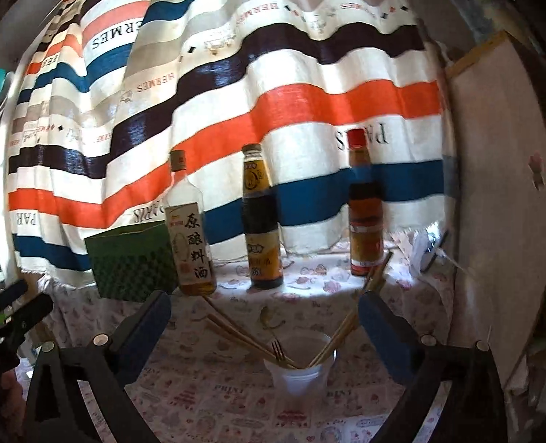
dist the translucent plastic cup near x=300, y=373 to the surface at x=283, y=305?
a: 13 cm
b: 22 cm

a

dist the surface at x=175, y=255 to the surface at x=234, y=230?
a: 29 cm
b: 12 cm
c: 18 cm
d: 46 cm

b

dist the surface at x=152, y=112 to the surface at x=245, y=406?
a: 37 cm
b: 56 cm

b

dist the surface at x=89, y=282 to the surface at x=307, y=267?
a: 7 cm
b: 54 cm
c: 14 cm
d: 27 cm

b

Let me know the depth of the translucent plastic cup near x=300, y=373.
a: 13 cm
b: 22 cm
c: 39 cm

b

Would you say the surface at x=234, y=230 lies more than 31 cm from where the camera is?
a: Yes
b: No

a

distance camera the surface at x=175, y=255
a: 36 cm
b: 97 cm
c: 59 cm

a

